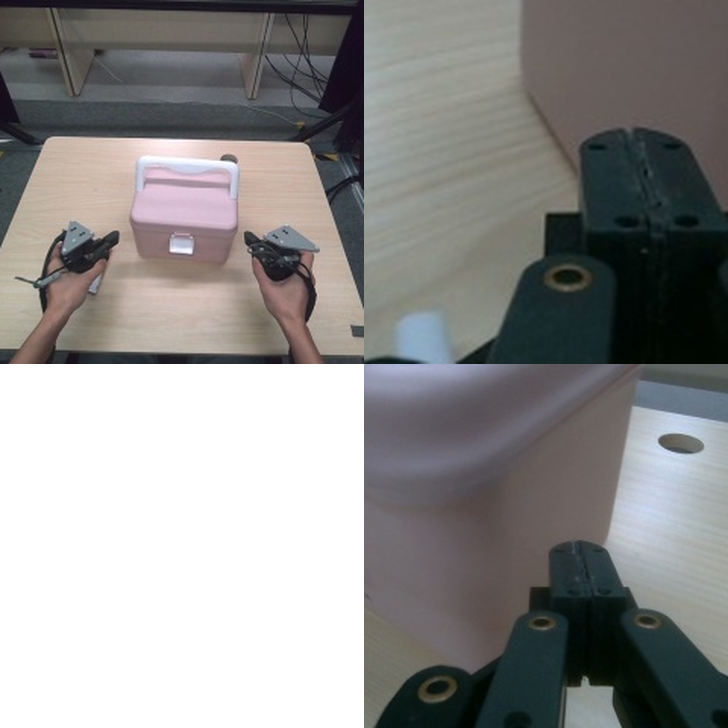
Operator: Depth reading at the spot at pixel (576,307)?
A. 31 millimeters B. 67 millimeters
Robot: B
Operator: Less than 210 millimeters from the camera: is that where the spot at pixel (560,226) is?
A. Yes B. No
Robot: A
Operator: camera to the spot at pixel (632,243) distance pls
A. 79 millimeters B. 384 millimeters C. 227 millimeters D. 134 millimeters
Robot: A
